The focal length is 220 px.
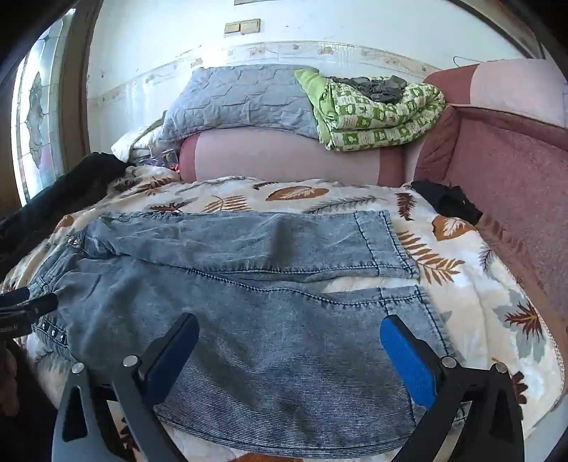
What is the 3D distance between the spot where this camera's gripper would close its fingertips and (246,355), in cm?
7.5

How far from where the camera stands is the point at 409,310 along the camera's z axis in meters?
0.192

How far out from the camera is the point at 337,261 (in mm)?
258

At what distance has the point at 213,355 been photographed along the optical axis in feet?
0.542

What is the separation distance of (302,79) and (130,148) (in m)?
0.728

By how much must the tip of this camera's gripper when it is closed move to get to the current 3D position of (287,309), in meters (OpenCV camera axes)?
(-0.002, 0.021, 0.078)

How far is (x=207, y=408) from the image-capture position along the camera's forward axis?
12.4cm

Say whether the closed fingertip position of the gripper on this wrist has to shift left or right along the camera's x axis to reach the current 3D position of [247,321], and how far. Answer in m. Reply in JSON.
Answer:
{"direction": "left", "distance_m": 0.039}

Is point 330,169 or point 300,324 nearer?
point 300,324

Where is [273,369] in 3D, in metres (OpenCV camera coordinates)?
(-0.012, 0.096, 0.157)

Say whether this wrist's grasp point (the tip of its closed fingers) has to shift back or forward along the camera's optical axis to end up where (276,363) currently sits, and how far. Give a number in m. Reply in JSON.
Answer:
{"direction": "forward", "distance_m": 0.032}

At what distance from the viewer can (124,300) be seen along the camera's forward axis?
199 millimetres

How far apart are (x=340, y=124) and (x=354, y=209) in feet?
1.088

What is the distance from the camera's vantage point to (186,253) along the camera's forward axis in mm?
262

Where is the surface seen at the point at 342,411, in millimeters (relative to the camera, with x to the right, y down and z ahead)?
(39, 116, 124)

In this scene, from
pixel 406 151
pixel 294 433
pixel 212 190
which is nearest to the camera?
pixel 294 433

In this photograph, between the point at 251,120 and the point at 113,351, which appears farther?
the point at 251,120

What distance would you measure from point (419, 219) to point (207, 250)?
34.2cm

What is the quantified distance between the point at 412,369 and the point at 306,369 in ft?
0.343

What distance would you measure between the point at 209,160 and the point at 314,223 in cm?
56.5

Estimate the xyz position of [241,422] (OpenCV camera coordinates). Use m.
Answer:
(-0.033, 0.122, 0.118)

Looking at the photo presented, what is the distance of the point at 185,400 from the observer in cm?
12.7

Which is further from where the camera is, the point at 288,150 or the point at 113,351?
the point at 288,150

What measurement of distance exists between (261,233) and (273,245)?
0.088 feet

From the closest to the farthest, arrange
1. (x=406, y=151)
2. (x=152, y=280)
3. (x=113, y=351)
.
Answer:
(x=113, y=351) → (x=152, y=280) → (x=406, y=151)

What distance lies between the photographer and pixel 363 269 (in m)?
0.244

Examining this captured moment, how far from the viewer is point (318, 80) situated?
49.6 centimetres
